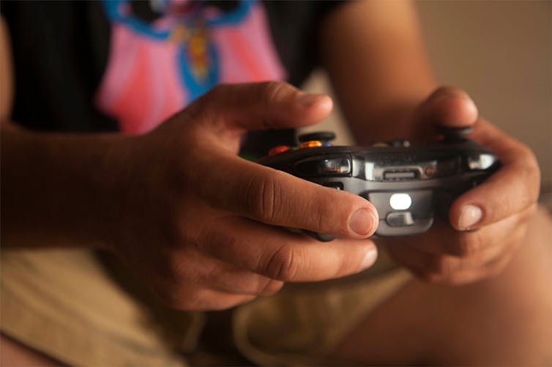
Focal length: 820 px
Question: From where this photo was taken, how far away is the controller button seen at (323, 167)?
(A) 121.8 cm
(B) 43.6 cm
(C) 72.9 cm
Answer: (B) 43.6 cm

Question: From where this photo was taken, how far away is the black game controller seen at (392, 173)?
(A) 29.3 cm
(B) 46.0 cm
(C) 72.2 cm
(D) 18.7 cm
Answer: (B) 46.0 cm

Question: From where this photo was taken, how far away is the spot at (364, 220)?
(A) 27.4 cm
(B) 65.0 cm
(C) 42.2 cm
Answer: (C) 42.2 cm

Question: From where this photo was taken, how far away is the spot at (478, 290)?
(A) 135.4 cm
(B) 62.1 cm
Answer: (B) 62.1 cm

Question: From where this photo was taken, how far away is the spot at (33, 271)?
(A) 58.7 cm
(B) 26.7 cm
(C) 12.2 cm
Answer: (A) 58.7 cm

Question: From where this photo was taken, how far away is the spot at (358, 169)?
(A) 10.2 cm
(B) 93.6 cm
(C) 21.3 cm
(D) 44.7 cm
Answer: (D) 44.7 cm

